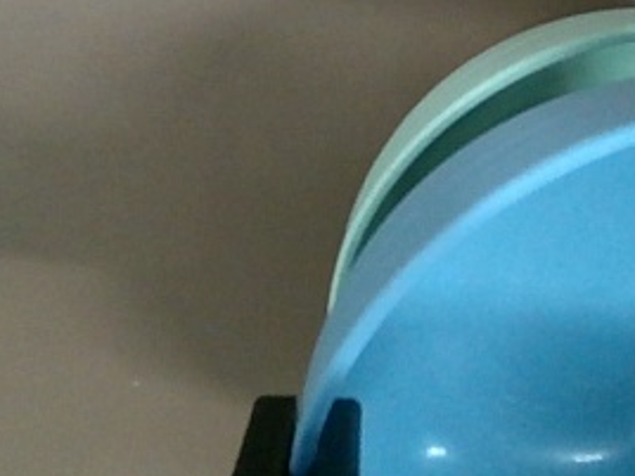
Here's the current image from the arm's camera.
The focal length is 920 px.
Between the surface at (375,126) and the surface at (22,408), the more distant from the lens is the surface at (22,408).
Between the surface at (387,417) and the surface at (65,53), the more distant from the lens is the surface at (65,53).
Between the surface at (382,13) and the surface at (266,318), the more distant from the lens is the surface at (266,318).
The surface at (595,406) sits 20.1 cm from the camera.
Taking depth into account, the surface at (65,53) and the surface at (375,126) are 7.7 cm apart.
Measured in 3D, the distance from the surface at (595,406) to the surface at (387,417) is 4.8 cm.
